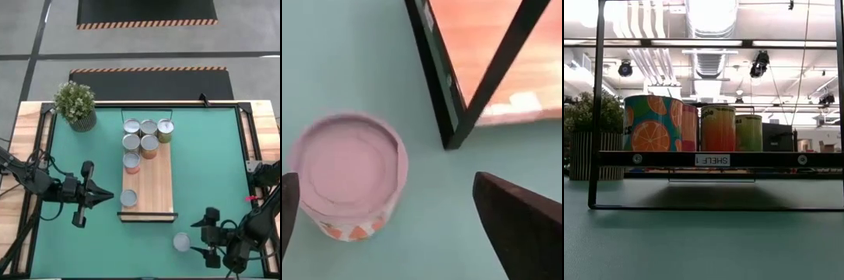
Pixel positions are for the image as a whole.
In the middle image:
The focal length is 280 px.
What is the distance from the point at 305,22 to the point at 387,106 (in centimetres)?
12.9

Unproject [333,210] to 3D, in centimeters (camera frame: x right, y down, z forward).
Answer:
(-4.4, 3.5, 13.6)

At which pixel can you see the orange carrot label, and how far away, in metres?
[357,232], 0.148 metres

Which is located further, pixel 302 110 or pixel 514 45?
pixel 302 110

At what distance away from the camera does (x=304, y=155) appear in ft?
0.48

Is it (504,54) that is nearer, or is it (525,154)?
(504,54)

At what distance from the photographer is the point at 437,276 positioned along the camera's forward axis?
0.592 feet

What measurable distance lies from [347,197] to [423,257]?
7.4 cm

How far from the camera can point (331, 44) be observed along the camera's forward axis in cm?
25.9

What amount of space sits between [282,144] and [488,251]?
6.52 inches

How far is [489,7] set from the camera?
0.25 meters

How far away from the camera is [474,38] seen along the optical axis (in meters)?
0.23

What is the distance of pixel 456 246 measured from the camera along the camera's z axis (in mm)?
192

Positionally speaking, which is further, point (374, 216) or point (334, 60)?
point (334, 60)

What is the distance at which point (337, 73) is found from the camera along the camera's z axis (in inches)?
9.60

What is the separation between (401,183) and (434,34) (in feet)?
0.45

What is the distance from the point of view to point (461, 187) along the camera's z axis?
0.21 meters

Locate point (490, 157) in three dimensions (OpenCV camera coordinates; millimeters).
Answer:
(50, 13, 228)
